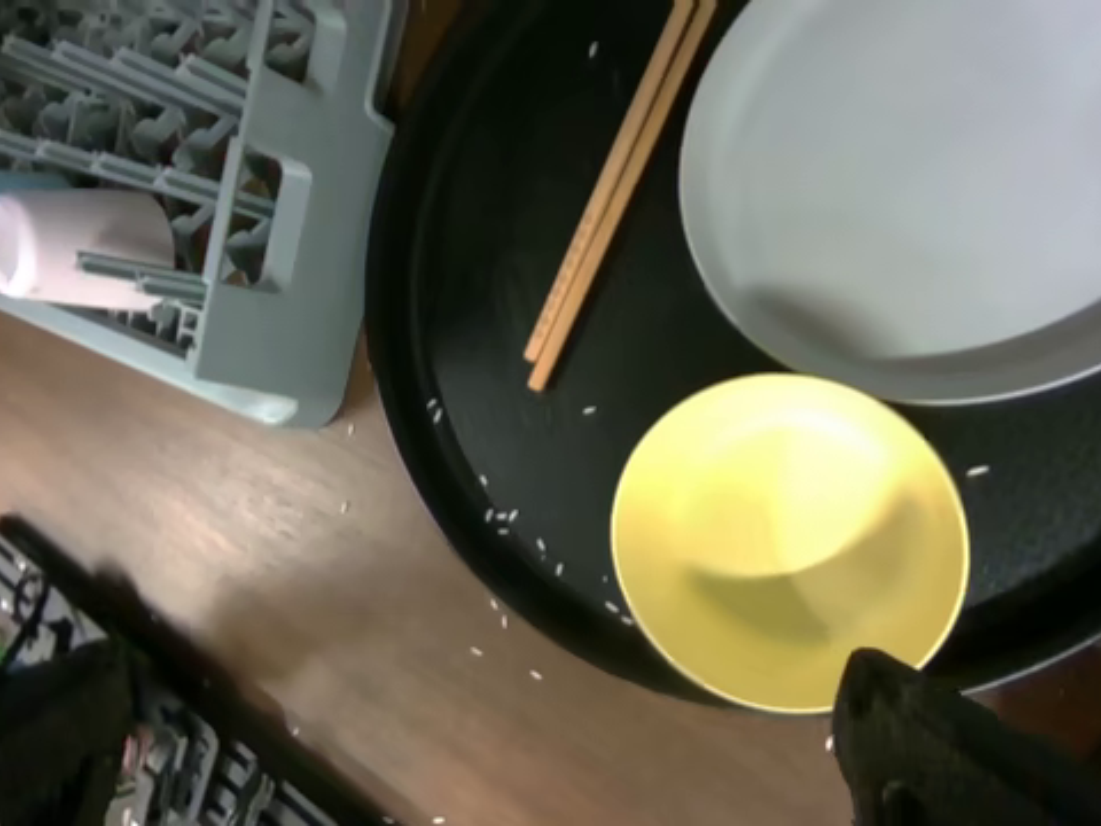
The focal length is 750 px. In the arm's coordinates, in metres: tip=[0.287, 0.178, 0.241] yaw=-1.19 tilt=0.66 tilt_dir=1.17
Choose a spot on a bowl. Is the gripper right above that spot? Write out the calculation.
Bowl: at (792, 540)
Going straight down, the gripper lands at: (761, 506)
Gap right in the image ≈ 0.012 m
Gap up in the image ≈ -0.013 m
Image right, in the arm's axes = (cos(yaw), sin(yaw)) = (cos(-1.19), sin(-1.19)) = (0.372, -0.928)
Image up, in the arm's axes = (-sin(yaw), cos(yaw)) = (0.928, 0.372)
Move = gap right × image right + gap up × image up = 0.012 × (0.372, -0.928) + (-0.013) × (0.928, 0.372) = (-0.008, -0.016) m
Goal = tip + move = (0.287, 0.178) + (-0.008, -0.016) = (0.279, 0.162) m
Distance to move = √((-0.008)² + (-0.016)²) = 0.018 m
Lined up (within 0.02 m)? 0.018 < 0.02, so yes
